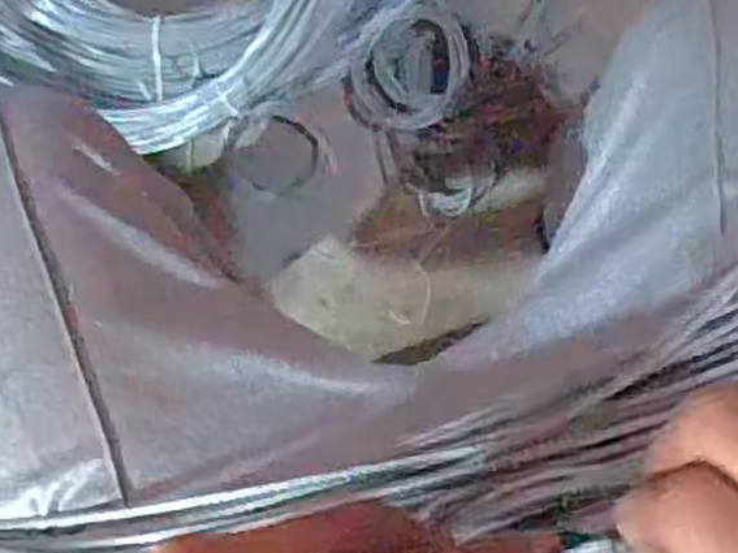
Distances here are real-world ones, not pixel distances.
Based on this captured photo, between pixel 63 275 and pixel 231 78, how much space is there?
1.735 feet

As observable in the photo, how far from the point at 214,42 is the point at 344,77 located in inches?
5.38

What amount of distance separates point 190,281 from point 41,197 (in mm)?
92

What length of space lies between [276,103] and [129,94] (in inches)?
5.84

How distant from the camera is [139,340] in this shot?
17.91 inches

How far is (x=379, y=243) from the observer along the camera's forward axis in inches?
41.87

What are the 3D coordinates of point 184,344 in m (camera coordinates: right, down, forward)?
(-0.086, 0.032, 0.455)

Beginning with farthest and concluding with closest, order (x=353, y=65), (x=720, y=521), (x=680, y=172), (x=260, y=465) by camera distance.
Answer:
(x=353, y=65) > (x=680, y=172) > (x=260, y=465) > (x=720, y=521)

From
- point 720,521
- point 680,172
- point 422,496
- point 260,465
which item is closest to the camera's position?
point 720,521

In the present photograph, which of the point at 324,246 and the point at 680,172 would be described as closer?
the point at 680,172

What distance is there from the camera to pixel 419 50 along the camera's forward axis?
101.0cm

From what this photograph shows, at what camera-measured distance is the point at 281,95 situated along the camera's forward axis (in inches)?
38.85

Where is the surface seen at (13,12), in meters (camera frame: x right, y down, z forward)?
(-0.350, -0.261, 0.984)

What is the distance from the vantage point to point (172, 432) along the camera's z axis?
0.425 metres

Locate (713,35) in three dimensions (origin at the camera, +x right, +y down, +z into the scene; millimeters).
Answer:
(185, -129, 510)

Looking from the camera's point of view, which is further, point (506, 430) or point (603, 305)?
point (603, 305)

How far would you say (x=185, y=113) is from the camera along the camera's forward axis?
1.017m

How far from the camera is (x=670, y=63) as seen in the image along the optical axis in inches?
20.27

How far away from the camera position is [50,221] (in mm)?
490

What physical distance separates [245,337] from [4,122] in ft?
0.614

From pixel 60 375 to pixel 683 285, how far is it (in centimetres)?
28.4

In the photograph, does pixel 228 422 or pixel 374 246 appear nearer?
pixel 228 422

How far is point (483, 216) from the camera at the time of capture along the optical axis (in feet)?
3.472
